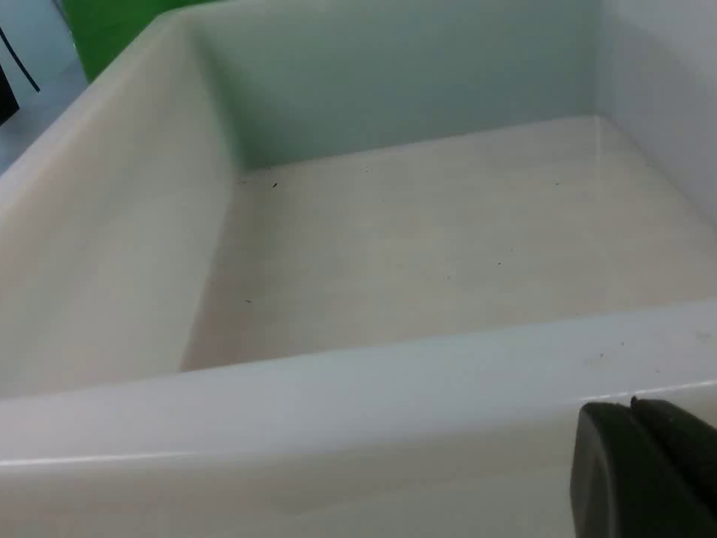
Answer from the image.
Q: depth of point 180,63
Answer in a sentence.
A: It's about 51.3 cm away.
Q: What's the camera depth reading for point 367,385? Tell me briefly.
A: Estimated at 15.5 cm.
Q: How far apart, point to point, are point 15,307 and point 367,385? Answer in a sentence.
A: I get 16.8 cm.
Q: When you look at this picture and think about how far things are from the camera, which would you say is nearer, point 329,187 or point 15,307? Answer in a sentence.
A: Point 15,307 is closest.
